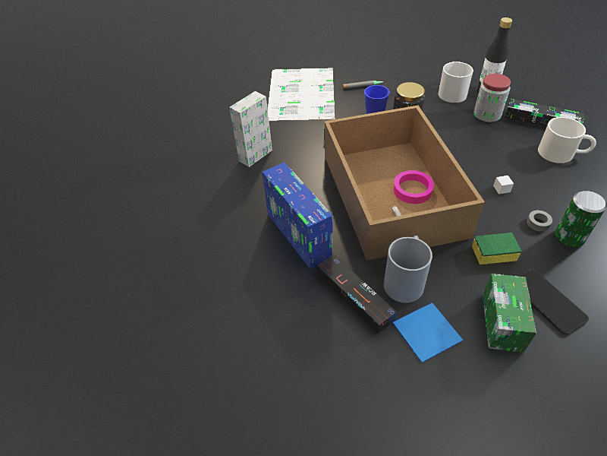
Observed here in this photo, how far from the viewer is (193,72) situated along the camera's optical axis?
1.674 m

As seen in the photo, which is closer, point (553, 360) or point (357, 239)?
point (553, 360)

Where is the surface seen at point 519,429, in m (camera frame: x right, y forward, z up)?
(0.376, 0.830, -0.351)

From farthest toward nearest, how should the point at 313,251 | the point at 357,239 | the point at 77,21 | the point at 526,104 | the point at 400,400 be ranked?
the point at 77,21 > the point at 526,104 > the point at 357,239 > the point at 313,251 > the point at 400,400

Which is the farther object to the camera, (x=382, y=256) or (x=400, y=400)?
(x=382, y=256)

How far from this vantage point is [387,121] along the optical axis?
1.285 m

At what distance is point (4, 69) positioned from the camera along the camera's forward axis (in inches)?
68.65

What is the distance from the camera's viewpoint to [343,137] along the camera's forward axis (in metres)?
1.293

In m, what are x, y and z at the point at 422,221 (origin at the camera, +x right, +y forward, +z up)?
(0.257, 1.032, 0.014)

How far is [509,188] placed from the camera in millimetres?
1205

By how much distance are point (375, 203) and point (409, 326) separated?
1.165 feet

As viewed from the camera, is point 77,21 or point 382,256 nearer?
point 382,256

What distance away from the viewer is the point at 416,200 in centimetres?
118.9

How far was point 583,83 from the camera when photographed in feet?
5.010

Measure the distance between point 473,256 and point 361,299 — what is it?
30.0 cm

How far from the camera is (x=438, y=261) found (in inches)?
42.55

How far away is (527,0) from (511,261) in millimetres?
1403

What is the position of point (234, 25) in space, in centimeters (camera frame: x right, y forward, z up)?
(-27.4, 190.2, 80.8)

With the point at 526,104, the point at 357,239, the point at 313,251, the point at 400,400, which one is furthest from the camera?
the point at 526,104

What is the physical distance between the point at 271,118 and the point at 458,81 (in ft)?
1.893

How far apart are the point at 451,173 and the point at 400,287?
341 mm

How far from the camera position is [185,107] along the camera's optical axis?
5.026 feet

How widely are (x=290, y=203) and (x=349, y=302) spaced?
245 mm
